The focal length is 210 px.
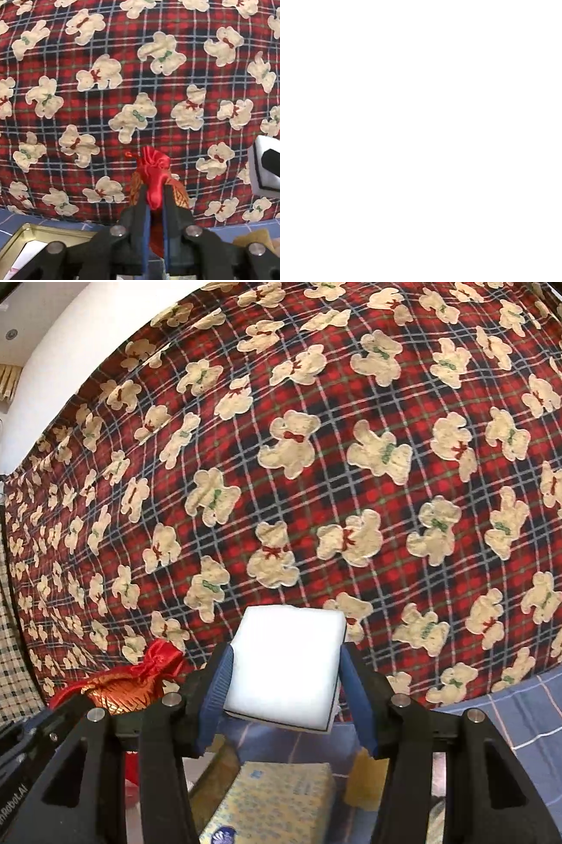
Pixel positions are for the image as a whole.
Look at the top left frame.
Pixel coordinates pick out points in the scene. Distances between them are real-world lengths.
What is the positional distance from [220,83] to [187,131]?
10.2 cm

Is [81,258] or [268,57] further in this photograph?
[268,57]

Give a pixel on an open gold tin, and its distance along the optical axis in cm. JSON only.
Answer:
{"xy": [29, 230], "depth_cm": 29.3}

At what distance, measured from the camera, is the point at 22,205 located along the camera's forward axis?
387 mm

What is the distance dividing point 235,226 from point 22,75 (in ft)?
1.732

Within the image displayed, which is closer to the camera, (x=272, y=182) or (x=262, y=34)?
(x=272, y=182)

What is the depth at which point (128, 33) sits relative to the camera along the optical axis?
29.9 centimetres

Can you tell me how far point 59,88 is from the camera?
31.5 centimetres

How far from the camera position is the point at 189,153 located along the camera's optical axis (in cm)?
35.0

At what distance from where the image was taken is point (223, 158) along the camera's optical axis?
14.05 inches

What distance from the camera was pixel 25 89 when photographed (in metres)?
0.315

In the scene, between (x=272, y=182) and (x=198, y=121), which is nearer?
(x=272, y=182)

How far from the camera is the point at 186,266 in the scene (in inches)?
2.53

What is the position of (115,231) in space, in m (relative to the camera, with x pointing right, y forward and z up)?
(-0.011, 0.080, -0.039)

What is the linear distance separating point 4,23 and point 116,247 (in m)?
0.451

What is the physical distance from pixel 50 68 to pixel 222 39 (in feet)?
0.980

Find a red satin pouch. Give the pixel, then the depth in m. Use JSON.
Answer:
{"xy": [157, 175], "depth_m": 0.158}

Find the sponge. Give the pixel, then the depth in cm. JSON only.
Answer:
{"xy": [262, 151], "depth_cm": 16.7}

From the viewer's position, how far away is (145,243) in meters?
0.076

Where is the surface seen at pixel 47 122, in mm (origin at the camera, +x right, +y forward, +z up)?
(-161, 326, 30)
